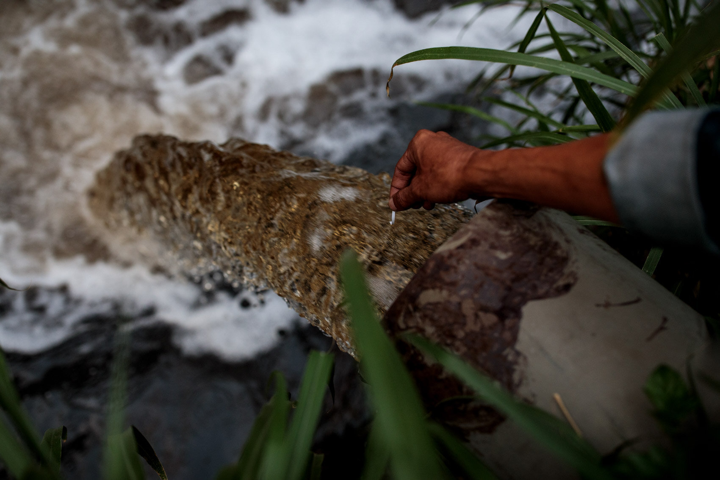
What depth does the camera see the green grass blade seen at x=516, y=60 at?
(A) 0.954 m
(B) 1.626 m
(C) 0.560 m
(C)
